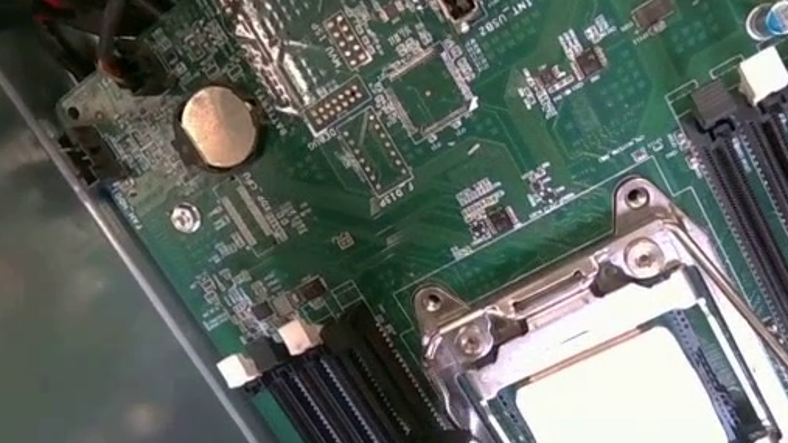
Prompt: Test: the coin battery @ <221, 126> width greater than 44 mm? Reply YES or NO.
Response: NO

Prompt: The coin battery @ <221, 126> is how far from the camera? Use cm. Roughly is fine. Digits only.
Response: 15

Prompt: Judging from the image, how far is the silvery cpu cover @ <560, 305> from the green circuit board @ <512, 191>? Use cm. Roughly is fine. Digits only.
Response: 3

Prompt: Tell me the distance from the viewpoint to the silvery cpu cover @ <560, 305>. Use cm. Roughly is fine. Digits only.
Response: 15

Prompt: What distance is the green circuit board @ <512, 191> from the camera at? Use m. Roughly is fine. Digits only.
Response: 0.15

